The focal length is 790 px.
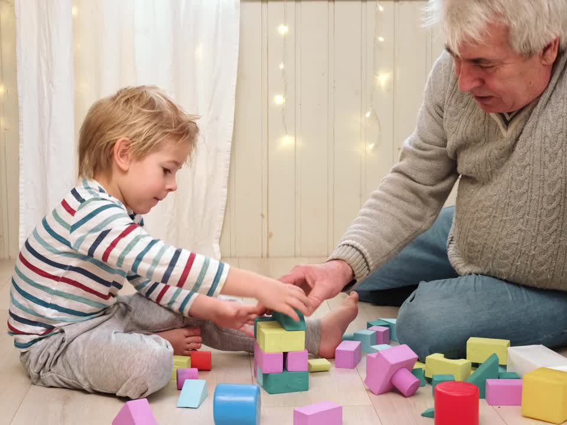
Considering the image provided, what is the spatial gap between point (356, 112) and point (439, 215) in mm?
757

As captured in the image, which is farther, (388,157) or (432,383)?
(388,157)

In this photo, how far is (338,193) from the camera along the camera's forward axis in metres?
2.85

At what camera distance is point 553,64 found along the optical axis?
151cm

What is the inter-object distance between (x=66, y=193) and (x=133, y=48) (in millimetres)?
523

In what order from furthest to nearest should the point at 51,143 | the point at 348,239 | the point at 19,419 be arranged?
the point at 51,143 → the point at 348,239 → the point at 19,419

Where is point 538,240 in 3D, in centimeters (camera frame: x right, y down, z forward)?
(52, 6, 160)

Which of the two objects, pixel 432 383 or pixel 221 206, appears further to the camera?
pixel 221 206

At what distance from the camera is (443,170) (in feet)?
5.89

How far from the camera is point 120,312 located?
1.66 metres

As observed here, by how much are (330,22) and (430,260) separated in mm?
1069

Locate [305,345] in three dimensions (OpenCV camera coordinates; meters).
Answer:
(0.05, 0.29, 1.71)

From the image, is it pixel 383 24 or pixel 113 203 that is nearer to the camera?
pixel 113 203

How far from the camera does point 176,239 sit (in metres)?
2.68

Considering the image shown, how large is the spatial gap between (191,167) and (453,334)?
50.6 inches

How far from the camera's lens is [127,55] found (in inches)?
101

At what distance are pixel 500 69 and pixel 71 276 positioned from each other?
2.95 ft

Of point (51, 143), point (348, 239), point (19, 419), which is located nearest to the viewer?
point (19, 419)

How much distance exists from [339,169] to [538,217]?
4.26ft

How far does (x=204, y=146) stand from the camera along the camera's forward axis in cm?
268

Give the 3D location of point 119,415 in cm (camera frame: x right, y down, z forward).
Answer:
(-27, 34, 132)

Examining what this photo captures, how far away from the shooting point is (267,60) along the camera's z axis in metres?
2.75

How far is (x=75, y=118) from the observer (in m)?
2.63
